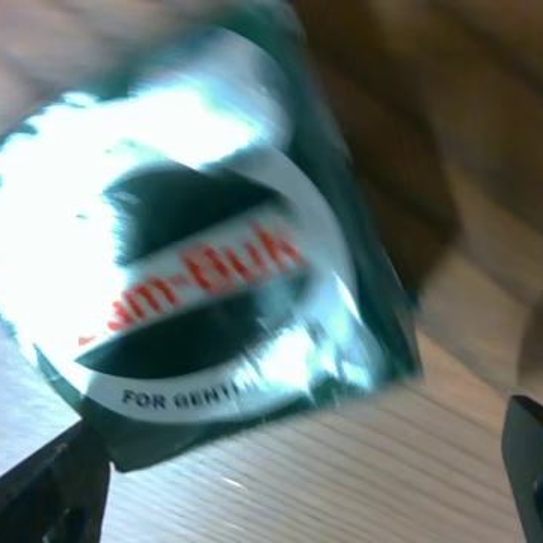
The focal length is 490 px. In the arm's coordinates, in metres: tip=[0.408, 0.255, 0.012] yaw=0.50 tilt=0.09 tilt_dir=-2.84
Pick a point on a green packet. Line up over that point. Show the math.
Green packet: at (153, 231)
Spot straight below the gripper: (298, 387)
Offset right in the image ≈ -0.021 m
Offset up in the image ≈ 0.046 m
Image right, in the arm's axes = (cos(yaw), sin(yaw)) = (cos(0.50), sin(0.50)) = (0.878, 0.479)
Image up, in the arm's axes = (-sin(yaw), cos(yaw)) = (-0.479, 0.878)
Move = offset right · image right + offset up · image up = -0.021 · (0.878, 0.479) + 0.046 · (-0.479, 0.878) = (-0.040, 0.030) m
New position = tip + move = (0.408, 0.255) + (-0.040, 0.030) = (0.368, 0.285) m
Length of the move = √((-0.040)² + 0.030²) = 0.050 m
Lined up already (within 0.02 m)? 0.050 ≥ 0.02, so no
